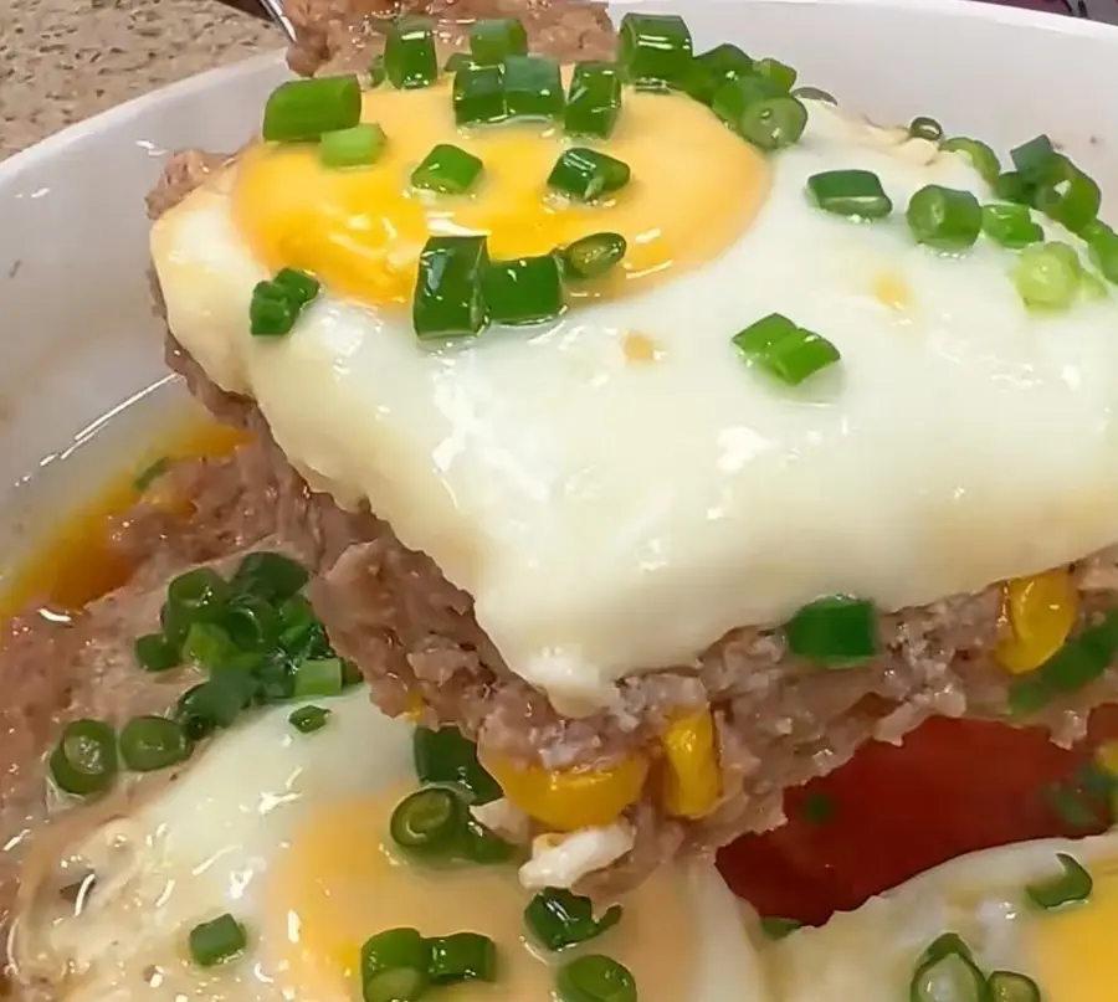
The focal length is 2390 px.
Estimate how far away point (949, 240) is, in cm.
17.4
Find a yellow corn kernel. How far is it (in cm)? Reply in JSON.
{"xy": [570, 791], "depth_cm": 16.1}
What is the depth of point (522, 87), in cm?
18.2
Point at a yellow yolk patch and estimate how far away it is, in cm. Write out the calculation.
Location: (506, 195)
Opposite edges: (237, 210), (767, 180)
Apparent span = sqrt((767 - 237)^2 + (210 - 180)^2) = 531 px
Actual span: about 3.8 cm
Depth = focal length * actual span / apparent span = 2390 * 3.8 / 531 = 17.1 cm
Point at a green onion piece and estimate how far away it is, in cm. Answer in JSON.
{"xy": [451, 288], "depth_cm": 16.5}
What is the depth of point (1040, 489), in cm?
16.6
